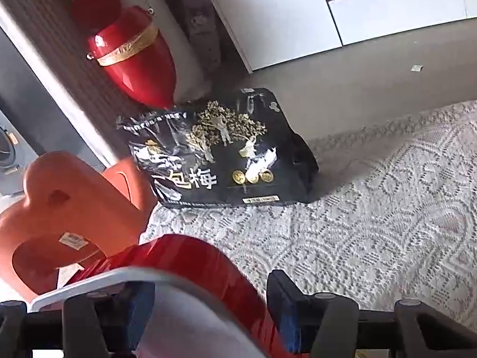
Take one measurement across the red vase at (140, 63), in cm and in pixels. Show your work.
Physical span ≈ 24.5 cm
Opposite edges: (116, 84), (166, 42)
Span in the image = sqrt((166 - 116)^2 + (84 - 42)^2) = 65 px
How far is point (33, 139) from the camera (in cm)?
176.6
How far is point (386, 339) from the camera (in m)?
0.080
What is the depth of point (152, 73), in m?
1.410
